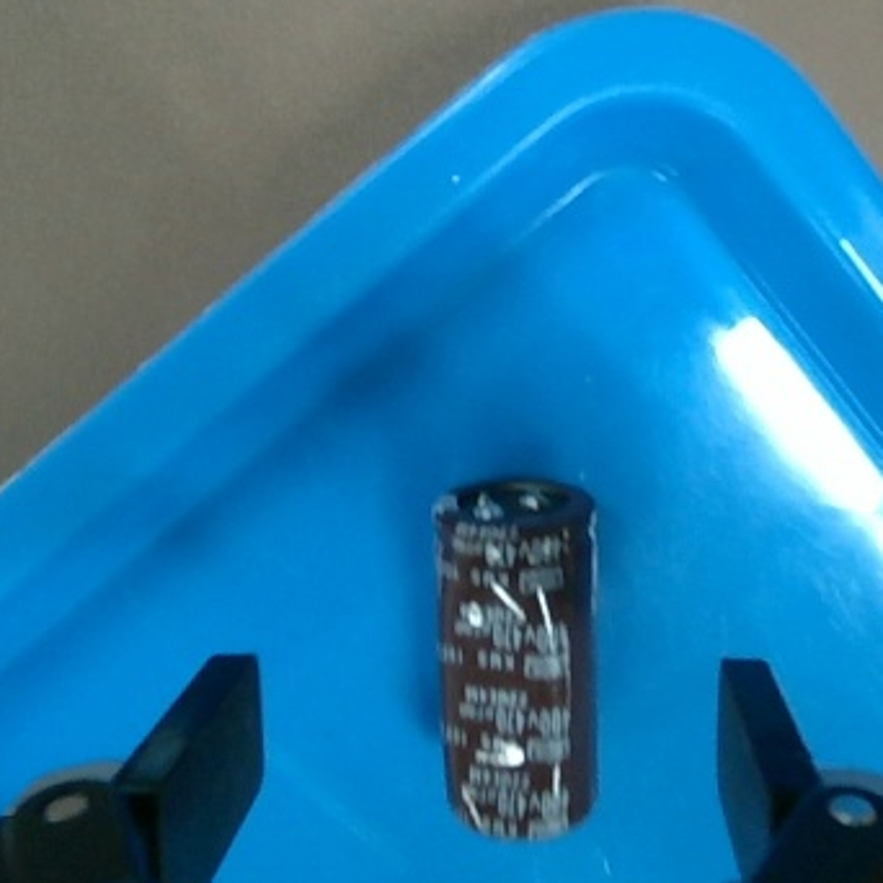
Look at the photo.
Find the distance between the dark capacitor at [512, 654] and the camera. 17.6cm.
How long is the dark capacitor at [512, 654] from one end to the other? 6.6cm.
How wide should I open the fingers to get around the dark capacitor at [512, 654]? 2.8cm.
